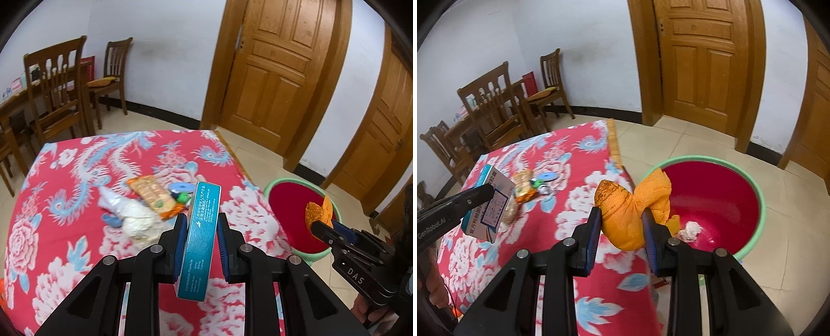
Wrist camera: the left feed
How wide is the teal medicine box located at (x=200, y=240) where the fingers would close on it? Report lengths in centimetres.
1.7 cm
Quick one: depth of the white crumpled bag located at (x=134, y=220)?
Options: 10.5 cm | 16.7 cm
16.7 cm
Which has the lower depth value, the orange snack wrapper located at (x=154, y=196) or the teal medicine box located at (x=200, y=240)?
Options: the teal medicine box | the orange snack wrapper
the teal medicine box
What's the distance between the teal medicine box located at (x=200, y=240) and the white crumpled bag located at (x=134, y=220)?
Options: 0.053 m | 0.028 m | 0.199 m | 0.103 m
0.103 m
